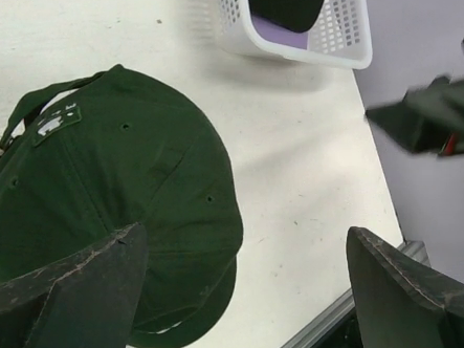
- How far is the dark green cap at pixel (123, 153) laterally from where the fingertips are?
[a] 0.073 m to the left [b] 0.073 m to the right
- a
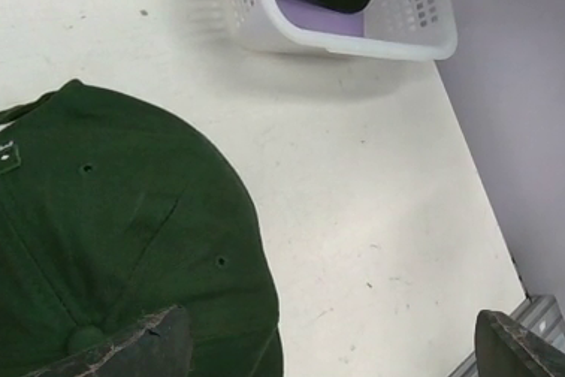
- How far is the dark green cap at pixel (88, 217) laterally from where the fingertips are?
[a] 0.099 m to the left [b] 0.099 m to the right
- a
